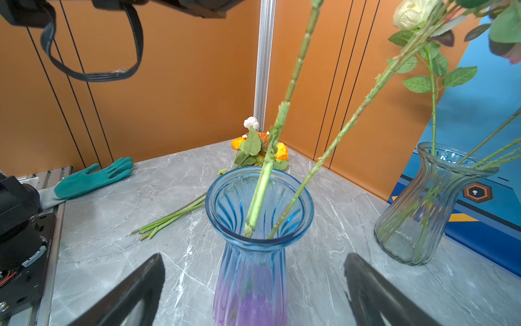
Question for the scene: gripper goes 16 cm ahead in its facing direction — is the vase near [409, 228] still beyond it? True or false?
true
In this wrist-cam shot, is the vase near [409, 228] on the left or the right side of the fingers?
Should be right.
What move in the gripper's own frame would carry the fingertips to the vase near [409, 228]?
Move the gripper 30.3 cm right, 18.6 cm down and 20.5 cm forward.
